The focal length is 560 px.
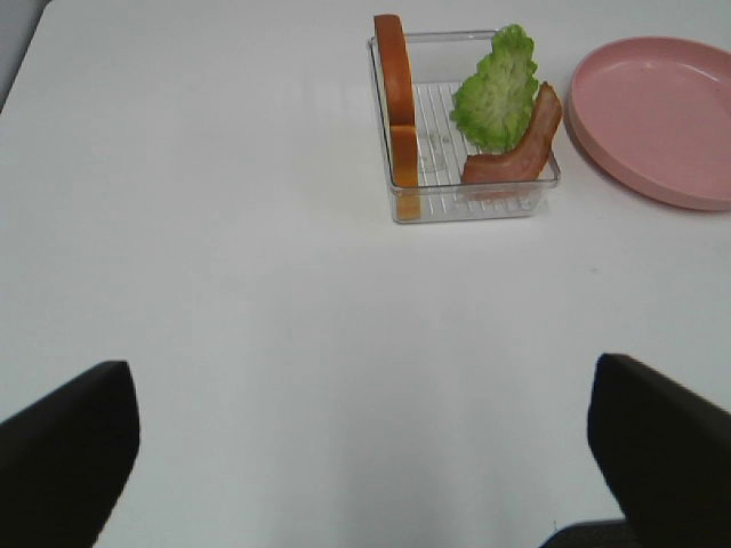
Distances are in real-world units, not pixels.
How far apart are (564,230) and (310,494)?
28.6 centimetres

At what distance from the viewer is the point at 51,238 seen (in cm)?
44.6

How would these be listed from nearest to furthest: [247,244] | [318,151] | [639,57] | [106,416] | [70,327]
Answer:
[106,416]
[70,327]
[247,244]
[318,151]
[639,57]

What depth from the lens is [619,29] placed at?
626 millimetres

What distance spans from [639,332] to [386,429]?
20.1cm

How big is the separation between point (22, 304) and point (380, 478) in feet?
0.93

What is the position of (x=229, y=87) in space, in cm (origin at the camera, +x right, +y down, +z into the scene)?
(-13.1, -15.8, 55.3)

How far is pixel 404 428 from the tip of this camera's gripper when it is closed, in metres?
0.27

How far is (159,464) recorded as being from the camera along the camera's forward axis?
13.88 inches

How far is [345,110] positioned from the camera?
1.770ft

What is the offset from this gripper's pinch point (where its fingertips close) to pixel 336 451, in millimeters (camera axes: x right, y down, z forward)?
(-17, 97, 239)

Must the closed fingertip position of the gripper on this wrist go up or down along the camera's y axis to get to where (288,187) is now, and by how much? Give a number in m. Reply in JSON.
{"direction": "up", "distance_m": 0.084}

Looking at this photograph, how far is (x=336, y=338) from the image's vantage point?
40.4 centimetres

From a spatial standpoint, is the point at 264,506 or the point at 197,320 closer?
the point at 264,506

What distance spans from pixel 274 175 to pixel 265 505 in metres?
0.27

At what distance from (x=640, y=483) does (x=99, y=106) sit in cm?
54.8

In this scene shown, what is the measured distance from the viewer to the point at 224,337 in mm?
402

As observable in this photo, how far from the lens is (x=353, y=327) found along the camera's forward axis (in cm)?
41.0

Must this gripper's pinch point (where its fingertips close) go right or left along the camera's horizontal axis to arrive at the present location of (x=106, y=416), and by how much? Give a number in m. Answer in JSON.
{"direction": "left", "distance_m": 0.048}

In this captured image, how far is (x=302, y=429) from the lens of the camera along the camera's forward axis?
36.7cm

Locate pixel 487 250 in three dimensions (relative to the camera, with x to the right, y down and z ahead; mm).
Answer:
(100, 1, 453)

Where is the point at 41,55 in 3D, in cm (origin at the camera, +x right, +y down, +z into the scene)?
(-32.2, -19.4, 56.9)

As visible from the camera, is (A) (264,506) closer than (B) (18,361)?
Yes

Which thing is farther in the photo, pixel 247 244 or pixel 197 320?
pixel 247 244

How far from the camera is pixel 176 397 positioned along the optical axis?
0.38m

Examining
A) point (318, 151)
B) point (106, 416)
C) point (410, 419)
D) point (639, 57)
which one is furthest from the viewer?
point (639, 57)

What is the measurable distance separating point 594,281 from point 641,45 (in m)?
0.28
